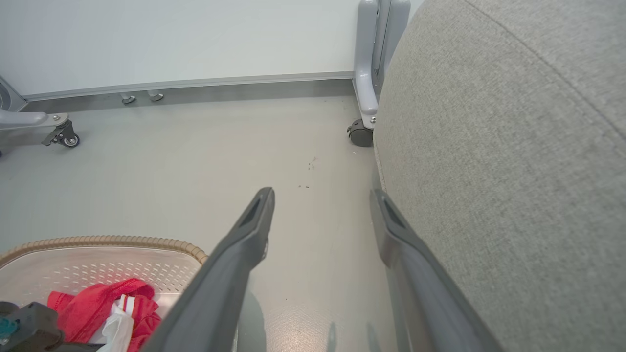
measured depth of the seat near <513, 147>: 12.4 cm.
depth of the spot at <403, 28>: 51.5 cm.
line length the spot at <403, 111> to the seat near <513, 147>: 13.9 cm.
distance the spot at <120, 260> to the spot at <403, 28>: 64.8 cm.
distance between the spot at <95, 187> and the spot at <160, 262>: 37.8 cm.
the spot at <403, 111> camera range: 25.2 cm.
